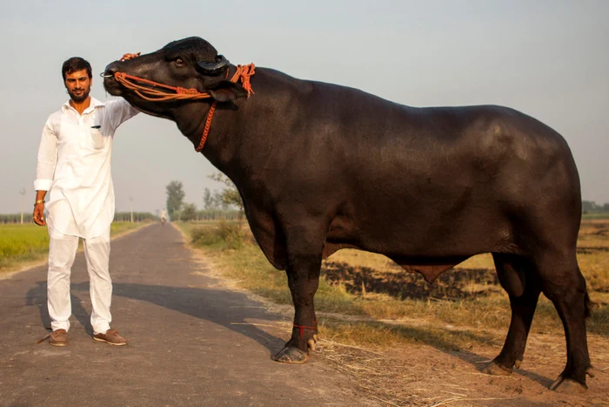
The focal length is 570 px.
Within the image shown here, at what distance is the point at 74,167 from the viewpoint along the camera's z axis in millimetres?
5074

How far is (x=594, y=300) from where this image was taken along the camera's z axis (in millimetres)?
10484

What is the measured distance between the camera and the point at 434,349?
5473mm

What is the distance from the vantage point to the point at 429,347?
557 centimetres

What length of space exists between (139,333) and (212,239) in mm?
19028

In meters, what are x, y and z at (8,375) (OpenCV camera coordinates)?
(-2.02, 1.17, 3.89)

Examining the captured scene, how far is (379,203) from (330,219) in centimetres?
42

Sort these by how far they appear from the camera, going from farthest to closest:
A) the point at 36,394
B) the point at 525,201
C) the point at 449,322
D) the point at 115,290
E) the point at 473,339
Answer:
the point at 115,290 > the point at 449,322 > the point at 473,339 > the point at 525,201 > the point at 36,394

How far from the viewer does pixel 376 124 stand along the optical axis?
464 cm

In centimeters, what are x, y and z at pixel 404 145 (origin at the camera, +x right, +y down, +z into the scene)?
(80, -46, 455)

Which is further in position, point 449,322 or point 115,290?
point 115,290

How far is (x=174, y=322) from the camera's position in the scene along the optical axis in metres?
6.18

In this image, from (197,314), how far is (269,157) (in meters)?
3.10

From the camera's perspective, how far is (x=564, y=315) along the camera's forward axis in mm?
4320

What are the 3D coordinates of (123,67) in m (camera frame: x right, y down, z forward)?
(-1.43, -1.07, 4.50)

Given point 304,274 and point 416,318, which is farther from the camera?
point 416,318

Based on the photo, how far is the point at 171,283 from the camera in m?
10.7

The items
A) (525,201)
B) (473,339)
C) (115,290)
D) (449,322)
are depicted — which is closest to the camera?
(525,201)

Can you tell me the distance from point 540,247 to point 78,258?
1463 centimetres

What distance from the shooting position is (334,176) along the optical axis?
14.9 ft

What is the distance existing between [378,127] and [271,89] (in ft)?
3.10

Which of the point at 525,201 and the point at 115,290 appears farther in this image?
the point at 115,290

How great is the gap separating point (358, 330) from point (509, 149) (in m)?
2.47
